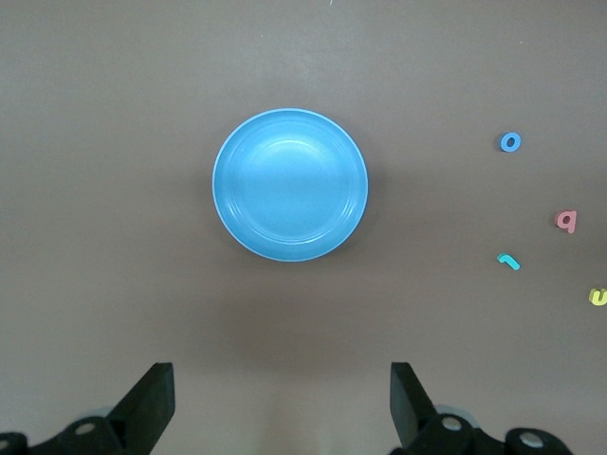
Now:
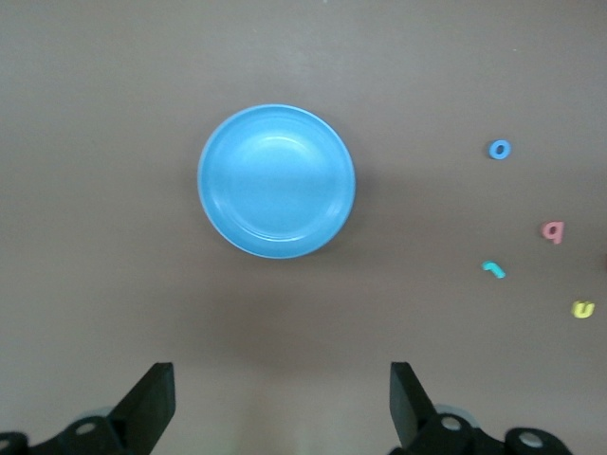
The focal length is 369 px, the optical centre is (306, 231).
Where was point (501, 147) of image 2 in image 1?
[511, 139]
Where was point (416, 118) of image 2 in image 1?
[426, 115]
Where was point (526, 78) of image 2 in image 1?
[534, 70]
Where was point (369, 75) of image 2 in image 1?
[377, 74]
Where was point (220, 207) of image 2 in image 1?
[234, 212]
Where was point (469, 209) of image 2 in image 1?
[482, 203]
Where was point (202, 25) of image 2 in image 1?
[210, 32]
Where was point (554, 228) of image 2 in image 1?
[567, 218]
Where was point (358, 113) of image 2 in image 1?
[367, 113]
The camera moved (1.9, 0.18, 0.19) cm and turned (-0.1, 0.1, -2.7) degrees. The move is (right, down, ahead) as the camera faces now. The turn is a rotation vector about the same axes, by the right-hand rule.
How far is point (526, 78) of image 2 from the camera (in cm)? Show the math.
Match in image 1: (534, 70)
Lens distortion: small
With the camera's turn undone = (534, 70) rotated by (0.1, -0.1, 2.7) degrees = (541, 80)
Disparity in x = 541 - 526 = 15 px
Pixels from centre = 541 - 306 = 235 px
Depth = (focal length * move right - pixels from centre * move ahead) / disparity = (369 * 1.9 - 235 * 0.19) / 15 = (701.1 - 44.65) / 15 = 656.45 / 15 = 43.8 cm
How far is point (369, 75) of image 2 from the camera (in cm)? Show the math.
Match in image 1: (377, 74)
Lens distortion: small
With the camera's turn undone = (377, 74) rotated by (0.1, -0.1, 2.7) degrees = (384, 77)
Disparity in x = 384 - 369 = 15 px
Pixels from centre = 384 - 306 = 78 px
Depth = (focal length * move right - pixels from centre * move ahead) / disparity = (369 * 1.9 - 78 * 0.19) / 15 = (701.1 - 14.82) / 15 = 686.28 / 15 = 45.8 cm
